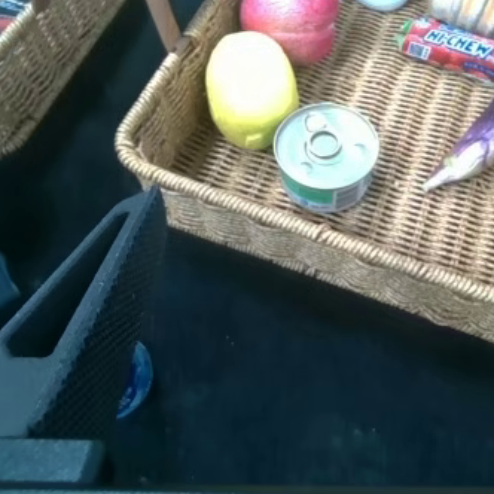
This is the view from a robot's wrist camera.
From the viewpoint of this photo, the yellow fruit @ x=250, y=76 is 31 cm away.
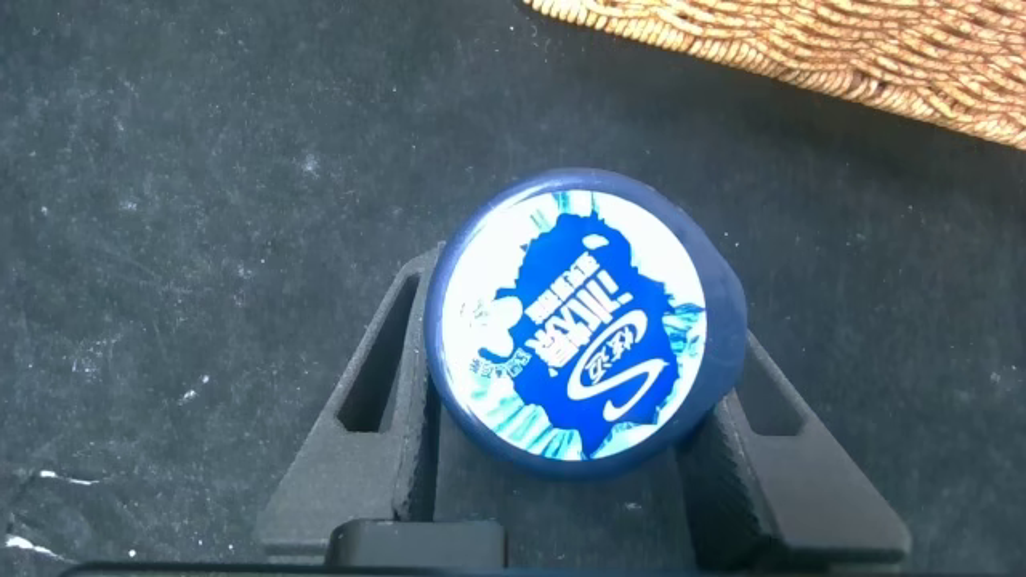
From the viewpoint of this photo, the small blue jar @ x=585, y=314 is 8 cm away.
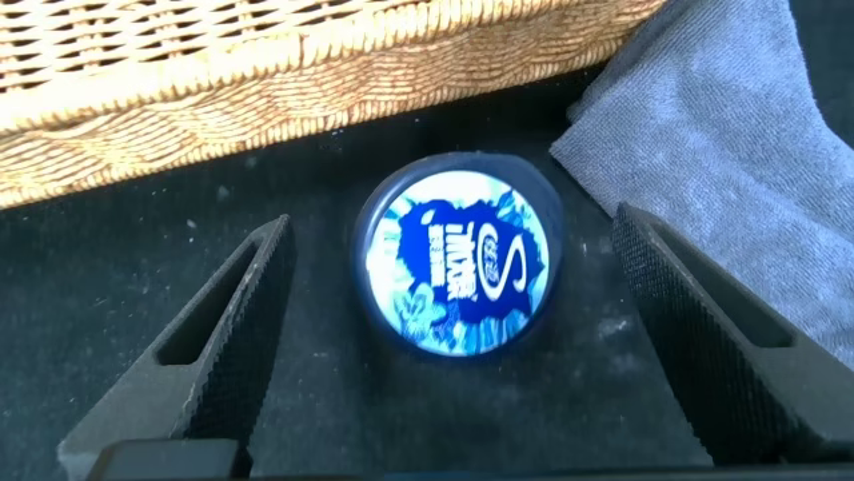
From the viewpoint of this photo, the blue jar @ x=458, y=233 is 9 cm away.
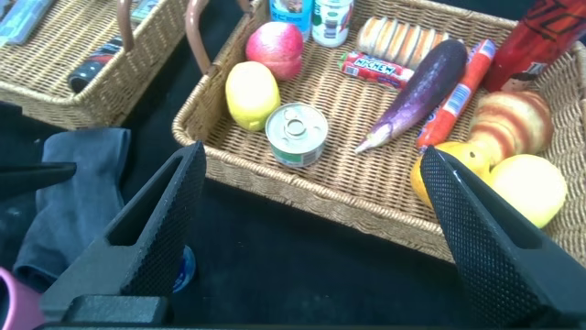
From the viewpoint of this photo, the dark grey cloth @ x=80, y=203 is 30 cm away.
